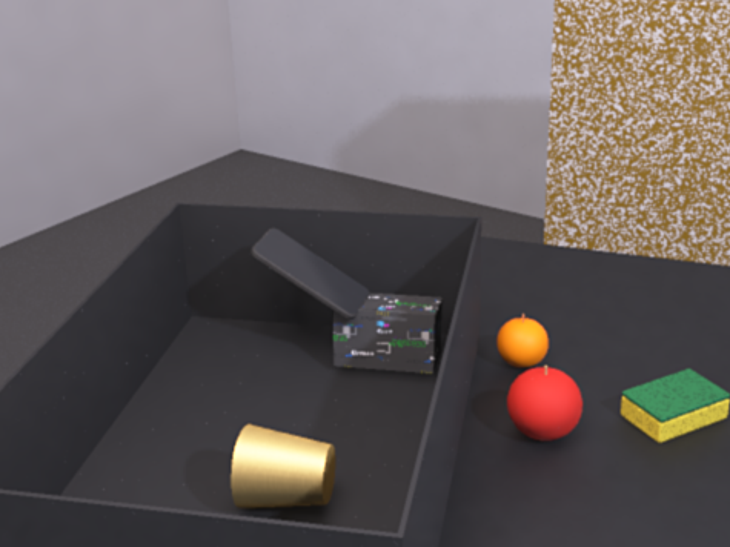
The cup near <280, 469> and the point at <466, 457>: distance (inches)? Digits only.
8.8

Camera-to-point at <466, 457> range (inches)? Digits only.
43.7

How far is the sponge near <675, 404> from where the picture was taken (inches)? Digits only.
44.6

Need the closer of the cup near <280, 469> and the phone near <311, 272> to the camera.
cup

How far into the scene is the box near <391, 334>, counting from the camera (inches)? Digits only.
48.7

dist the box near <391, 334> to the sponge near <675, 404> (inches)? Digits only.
13.1

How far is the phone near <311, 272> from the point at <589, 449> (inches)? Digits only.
15.2

